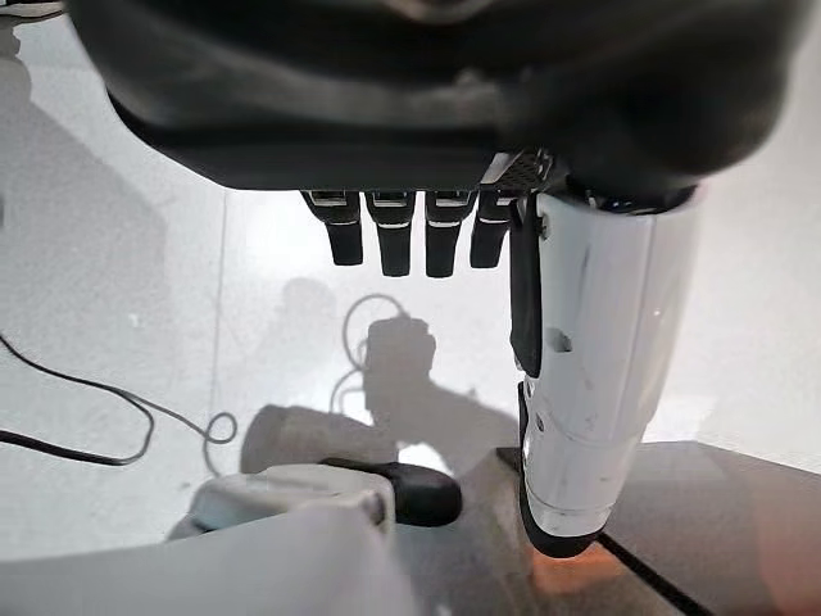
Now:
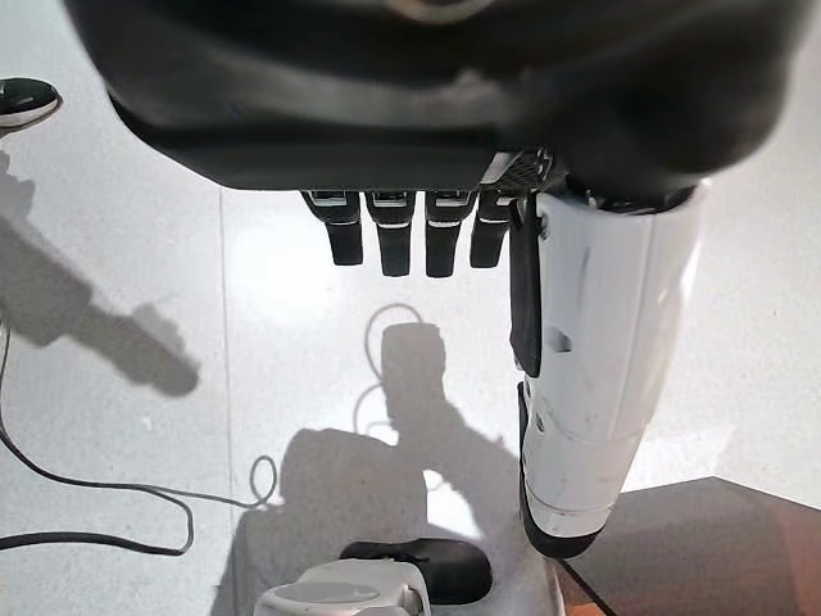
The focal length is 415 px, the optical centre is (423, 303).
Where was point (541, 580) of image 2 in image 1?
[510, 515]
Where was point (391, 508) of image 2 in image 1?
[370, 431]
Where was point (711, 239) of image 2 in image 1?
[720, 217]
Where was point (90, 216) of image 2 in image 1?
[98, 111]
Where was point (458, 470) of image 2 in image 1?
[441, 403]
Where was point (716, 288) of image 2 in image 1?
[719, 264]
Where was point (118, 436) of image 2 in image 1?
[102, 329]
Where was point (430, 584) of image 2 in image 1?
[398, 500]
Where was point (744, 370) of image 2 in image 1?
[736, 345]
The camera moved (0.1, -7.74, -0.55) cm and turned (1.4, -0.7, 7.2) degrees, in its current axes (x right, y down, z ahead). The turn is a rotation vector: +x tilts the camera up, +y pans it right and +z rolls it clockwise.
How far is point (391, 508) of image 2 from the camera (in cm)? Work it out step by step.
Same point in image 1: (370, 431)
Lens distortion: small
Without the rotation = (370, 431) rotated by (-1.4, 0.7, -7.2) degrees = (392, 447)
Shift in y = 447 - 508 = -61 px
Pixels from centre = 447 - 303 = 144 px
Depth = (focal length × move down - pixels from centre × move ahead) / shift = (415 × (-7.74) - 144 × (-0.55)) / (-61) = (-3212.1 - (-79.2)) / (-61) = -3132.9 / (-61) = 51.4 cm
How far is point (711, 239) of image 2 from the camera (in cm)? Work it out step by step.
Same point in image 1: (720, 217)
Lens distortion: small
Without the rotation = (720, 217) rotated by (-1.4, 0.7, -7.2) degrees = (713, 190)
Shift in y = 190 - 239 = -49 px
Pixels from centre = 190 - 303 = -113 px
Depth = (focal length × move down - pixels from centre × move ahead) / shift = (415 × (-7.74) - (-113) × (-0.55)) / (-49) = (-3212.1 - 62.15) / (-49) = -3274.25 / (-49) = 66.8 cm
